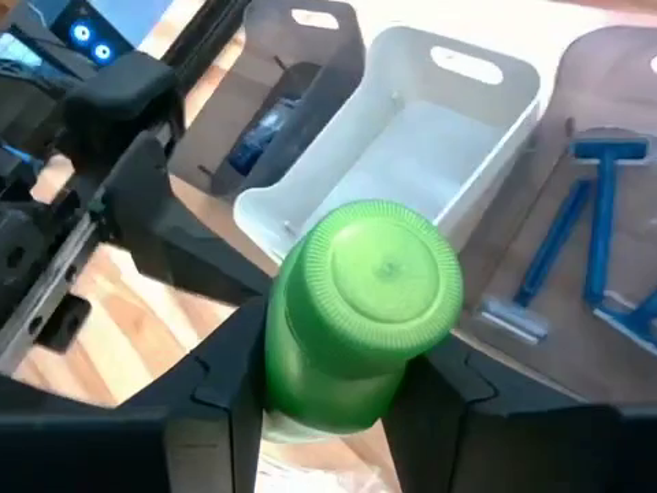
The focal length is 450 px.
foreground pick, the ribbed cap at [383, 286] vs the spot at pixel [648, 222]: The ribbed cap at [383, 286]
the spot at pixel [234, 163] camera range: 17.3 inches
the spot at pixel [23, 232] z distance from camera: 5.0 inches
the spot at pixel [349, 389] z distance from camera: 3.0 inches
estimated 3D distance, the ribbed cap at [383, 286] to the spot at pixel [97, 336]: 18.7 inches
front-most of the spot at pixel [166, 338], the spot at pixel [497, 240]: The spot at pixel [497, 240]
